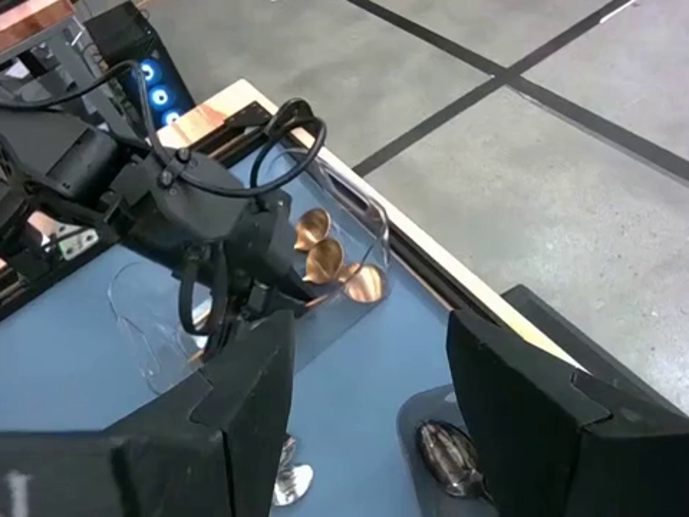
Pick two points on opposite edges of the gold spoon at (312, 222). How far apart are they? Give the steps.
True size ≈ 4.7 cm
Edges: (311, 247), (314, 208)
Apparent size = √((314 − 311)² + (247 − 208)²) = 39 px
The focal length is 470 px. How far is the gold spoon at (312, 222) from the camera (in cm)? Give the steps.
Distance from the camera = focal length × true size / apparent size = 470 × 4.7 / 39 = 56.6 cm
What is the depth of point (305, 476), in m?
0.410
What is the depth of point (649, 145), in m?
1.541
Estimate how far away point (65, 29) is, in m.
1.381
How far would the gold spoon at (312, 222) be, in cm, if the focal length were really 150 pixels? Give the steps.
Distance from the camera = focal length × true size / apparent size = 150 × 4.7 / 39 = 18.1 cm
